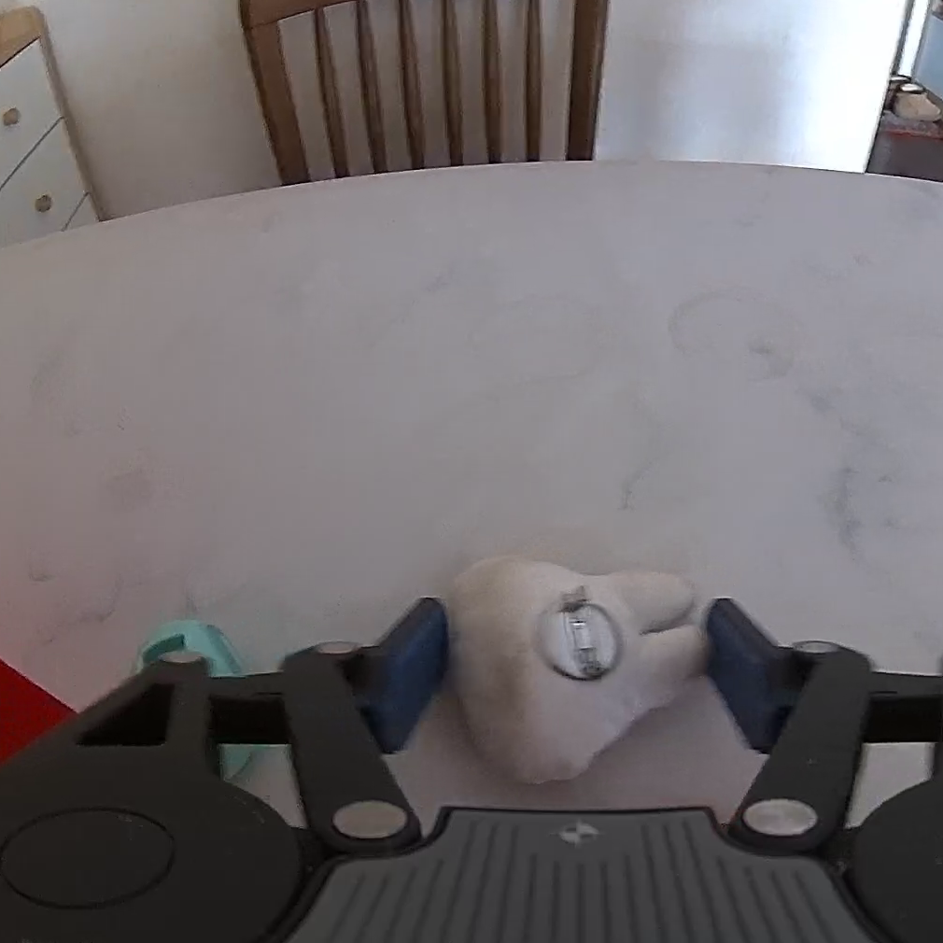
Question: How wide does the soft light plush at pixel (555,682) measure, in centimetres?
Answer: 5.3 cm

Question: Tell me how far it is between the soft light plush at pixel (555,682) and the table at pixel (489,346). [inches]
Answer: 5.1 in

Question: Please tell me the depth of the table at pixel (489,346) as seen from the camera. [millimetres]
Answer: 230 mm

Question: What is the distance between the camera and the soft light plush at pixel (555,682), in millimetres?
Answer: 131 mm

